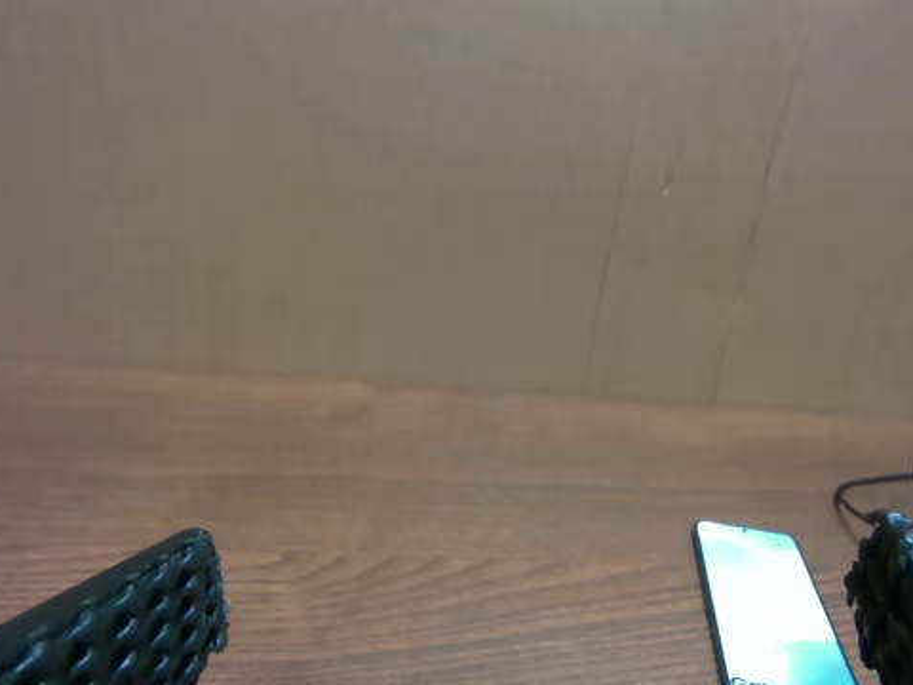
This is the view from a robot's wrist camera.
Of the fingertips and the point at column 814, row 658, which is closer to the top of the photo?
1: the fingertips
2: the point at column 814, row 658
1
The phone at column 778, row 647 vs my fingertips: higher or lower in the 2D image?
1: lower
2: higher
1
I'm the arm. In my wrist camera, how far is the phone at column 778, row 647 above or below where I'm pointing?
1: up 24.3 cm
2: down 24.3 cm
2
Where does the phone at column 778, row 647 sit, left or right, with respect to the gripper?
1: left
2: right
2
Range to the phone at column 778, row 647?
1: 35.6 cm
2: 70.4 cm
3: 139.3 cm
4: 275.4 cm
1
